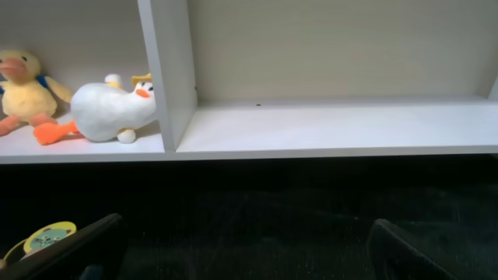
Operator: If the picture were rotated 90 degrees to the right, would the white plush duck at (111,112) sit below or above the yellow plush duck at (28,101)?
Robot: below
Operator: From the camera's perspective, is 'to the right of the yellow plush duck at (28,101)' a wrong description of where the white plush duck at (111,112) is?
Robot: no
